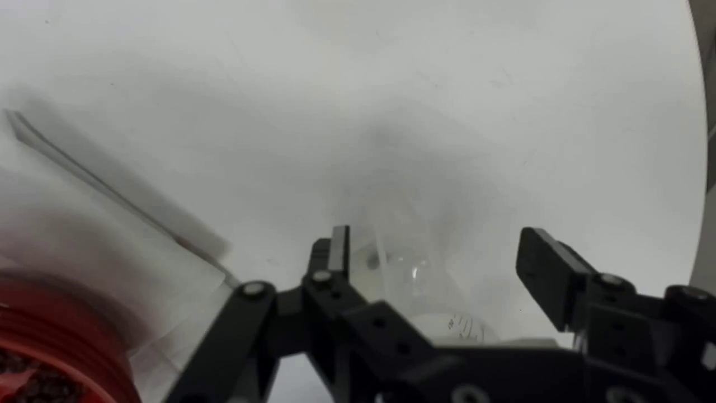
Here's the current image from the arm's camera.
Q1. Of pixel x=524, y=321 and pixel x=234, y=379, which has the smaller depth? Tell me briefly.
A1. The nearer to the camera, of pixel x=524, y=321 and pixel x=234, y=379, is pixel x=234, y=379.

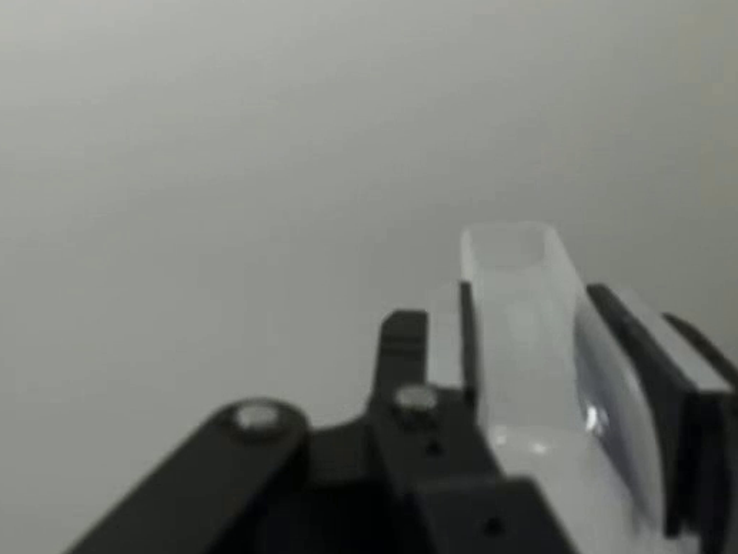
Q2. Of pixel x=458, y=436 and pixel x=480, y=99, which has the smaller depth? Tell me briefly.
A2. The nearer to the camera, of pixel x=458, y=436 and pixel x=480, y=99, is pixel x=458, y=436.

